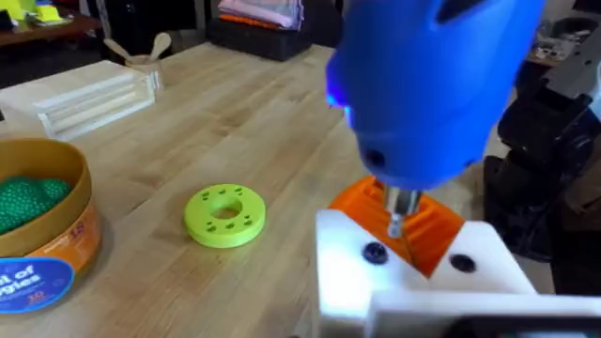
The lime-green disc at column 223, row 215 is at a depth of 407 mm.
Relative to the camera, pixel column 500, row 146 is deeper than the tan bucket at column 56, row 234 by 343 mm.
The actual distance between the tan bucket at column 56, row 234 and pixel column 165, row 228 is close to 130 mm.
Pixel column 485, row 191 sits 490 mm from the camera.
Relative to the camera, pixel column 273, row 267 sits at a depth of 362 mm.
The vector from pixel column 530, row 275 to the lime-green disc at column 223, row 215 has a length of 353 mm.
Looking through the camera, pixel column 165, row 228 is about 394 mm away.
